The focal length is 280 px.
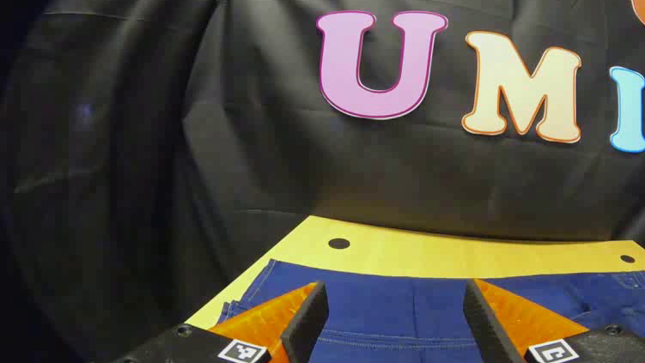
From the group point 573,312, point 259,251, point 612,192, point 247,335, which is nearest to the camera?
point 247,335

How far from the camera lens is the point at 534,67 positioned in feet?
1.410

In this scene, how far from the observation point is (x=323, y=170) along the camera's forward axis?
2.270 feet

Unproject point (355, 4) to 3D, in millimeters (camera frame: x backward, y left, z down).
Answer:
(-539, -48, -485)

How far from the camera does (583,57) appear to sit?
36.8 centimetres

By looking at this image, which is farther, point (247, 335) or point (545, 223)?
point (545, 223)

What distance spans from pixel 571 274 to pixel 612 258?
0.202m

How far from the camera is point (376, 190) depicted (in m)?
0.662

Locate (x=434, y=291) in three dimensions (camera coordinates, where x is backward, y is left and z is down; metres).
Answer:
(-0.435, -0.190, 0.232)

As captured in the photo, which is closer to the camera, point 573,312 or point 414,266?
point 573,312

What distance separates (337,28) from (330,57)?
0.286ft

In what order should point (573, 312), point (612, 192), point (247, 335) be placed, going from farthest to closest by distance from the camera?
1. point (612, 192)
2. point (573, 312)
3. point (247, 335)

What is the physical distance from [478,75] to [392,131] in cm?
24.8

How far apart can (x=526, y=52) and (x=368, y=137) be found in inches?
17.72

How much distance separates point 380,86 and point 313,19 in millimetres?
272

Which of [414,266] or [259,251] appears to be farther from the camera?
[259,251]

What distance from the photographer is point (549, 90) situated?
430mm

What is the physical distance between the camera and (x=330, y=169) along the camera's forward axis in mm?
684

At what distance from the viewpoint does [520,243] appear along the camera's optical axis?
0.568 meters

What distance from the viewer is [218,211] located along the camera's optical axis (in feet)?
2.699

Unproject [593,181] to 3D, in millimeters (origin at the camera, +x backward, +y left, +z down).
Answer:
(-441, -667, 9)

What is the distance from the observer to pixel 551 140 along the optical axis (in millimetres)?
461

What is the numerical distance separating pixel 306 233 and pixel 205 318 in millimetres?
375
